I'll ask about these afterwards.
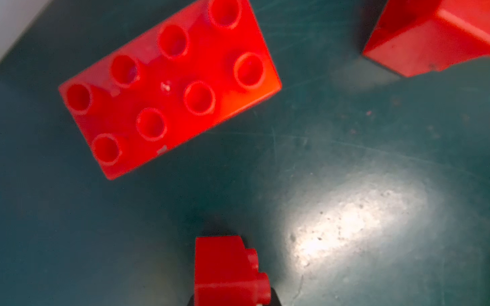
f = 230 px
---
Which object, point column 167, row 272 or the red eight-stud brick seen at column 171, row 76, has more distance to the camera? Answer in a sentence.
Between point column 167, row 272 and the red eight-stud brick seen at column 171, row 76, the one lying at greater depth is point column 167, row 272.
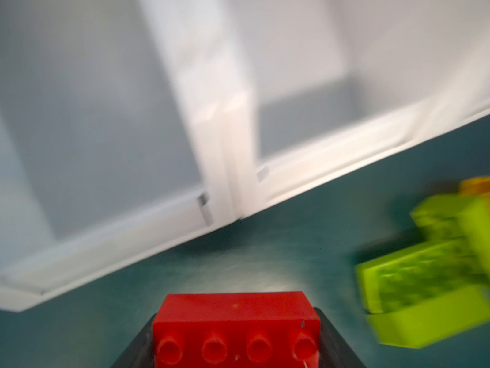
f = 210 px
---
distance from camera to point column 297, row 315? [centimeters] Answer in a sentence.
The distance between the lens and point column 297, row 315 is 7.4 centimetres.
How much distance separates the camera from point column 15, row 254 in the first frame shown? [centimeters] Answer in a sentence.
The distance between the lens and point column 15, row 254 in the first frame shown is 9.4 centimetres.
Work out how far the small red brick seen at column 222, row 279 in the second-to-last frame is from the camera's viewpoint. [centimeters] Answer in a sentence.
Seen from the camera, the small red brick seen at column 222, row 279 in the second-to-last frame lies at a depth of 6.8 centimetres.
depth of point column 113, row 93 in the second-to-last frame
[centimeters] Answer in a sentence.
The distance from the camera to point column 113, row 93 in the second-to-last frame is 7.6 centimetres.
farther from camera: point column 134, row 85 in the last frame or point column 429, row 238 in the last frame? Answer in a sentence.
Out of point column 134, row 85 in the last frame and point column 429, row 238 in the last frame, the one further from the camera is point column 429, row 238 in the last frame.
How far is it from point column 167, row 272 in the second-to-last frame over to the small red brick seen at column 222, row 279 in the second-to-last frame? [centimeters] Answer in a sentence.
The Euclidean distance from point column 167, row 272 in the second-to-last frame to the small red brick seen at column 222, row 279 in the second-to-last frame measures 4.3 centimetres.
